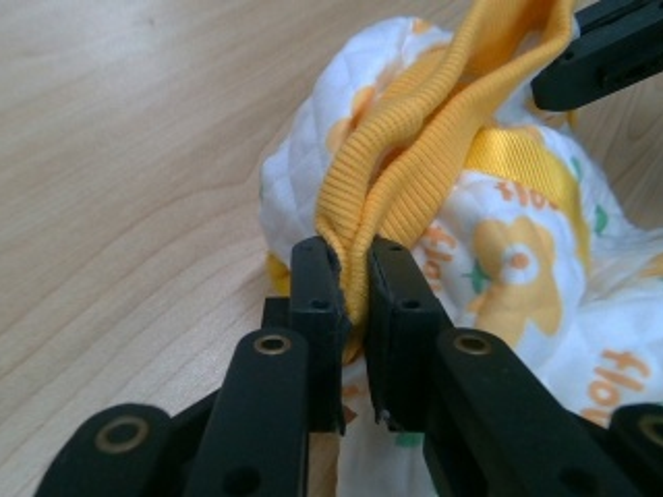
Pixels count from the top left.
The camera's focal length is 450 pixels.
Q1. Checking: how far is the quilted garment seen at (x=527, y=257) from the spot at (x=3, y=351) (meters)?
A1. 0.142 m.

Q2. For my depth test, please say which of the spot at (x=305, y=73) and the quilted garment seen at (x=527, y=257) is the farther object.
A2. The spot at (x=305, y=73).

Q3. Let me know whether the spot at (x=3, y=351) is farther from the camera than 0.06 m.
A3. Yes.

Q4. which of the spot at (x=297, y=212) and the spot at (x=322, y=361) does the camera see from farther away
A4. The spot at (x=297, y=212).

